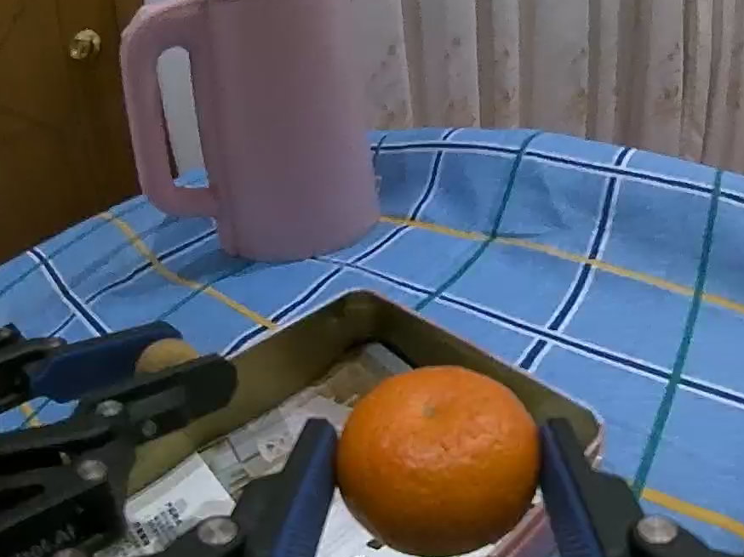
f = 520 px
After setting the jaws for the pink jug at (276, 88) and then reaching for the large orange at (437, 464), is the jaw gap too wide or too narrow? Answer: too wide
If a robot correctly reported which side of the large orange at (437, 464) the pink jug at (276, 88) is on, what did it report, left or right? Answer: left
Suppose a robot labels objects in order along a horizontal pass, and the pink jug at (276, 88) gets a later label than the large orange at (437, 464). Did it start at the left or right? Answer: right
If both were moved onto an empty tray, which would take up less of its surface, the large orange at (437, 464) or the pink jug at (276, 88)? Answer: the large orange
